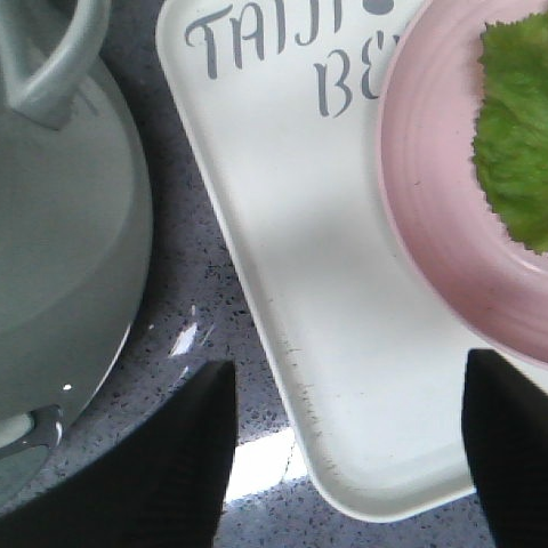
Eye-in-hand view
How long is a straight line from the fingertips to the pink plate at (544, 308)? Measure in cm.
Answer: 16.7
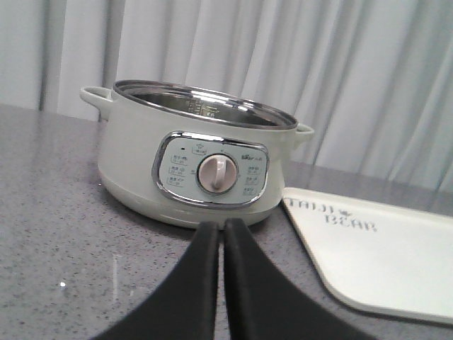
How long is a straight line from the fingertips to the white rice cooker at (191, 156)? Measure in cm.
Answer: 22.7
